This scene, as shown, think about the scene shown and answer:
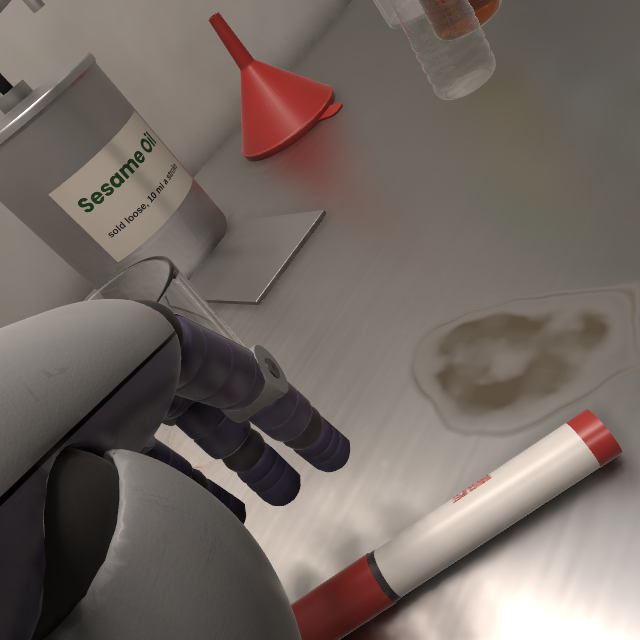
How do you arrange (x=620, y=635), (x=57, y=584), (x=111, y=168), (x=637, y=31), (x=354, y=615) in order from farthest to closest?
(x=111, y=168)
(x=637, y=31)
(x=354, y=615)
(x=620, y=635)
(x=57, y=584)

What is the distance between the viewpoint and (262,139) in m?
0.60

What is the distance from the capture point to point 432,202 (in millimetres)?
371

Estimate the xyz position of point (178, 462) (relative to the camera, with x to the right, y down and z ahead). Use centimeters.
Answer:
(-4.6, 4.7, 19.9)

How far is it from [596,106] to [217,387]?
0.29 m

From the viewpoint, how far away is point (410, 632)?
0.20m

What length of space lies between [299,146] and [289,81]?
73mm

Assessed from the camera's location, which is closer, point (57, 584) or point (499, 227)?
point (57, 584)

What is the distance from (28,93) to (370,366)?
34.5 centimetres

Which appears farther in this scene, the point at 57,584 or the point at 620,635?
the point at 620,635

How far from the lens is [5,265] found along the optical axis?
581 millimetres

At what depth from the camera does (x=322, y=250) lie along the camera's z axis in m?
0.41

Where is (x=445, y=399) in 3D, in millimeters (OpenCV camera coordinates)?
(53, 34, 257)

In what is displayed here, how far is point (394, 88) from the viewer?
0.54 m

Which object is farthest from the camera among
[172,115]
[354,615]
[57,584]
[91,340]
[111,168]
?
[172,115]

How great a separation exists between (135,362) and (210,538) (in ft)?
0.12

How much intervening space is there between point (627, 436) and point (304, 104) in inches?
18.62

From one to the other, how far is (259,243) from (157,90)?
0.32 meters

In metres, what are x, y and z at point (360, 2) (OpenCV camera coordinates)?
(0.055, -0.431, 0.825)

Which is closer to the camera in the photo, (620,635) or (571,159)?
(620,635)

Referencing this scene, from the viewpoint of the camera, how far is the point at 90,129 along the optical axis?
43.5cm

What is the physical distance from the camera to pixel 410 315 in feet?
1.01

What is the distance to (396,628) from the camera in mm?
202
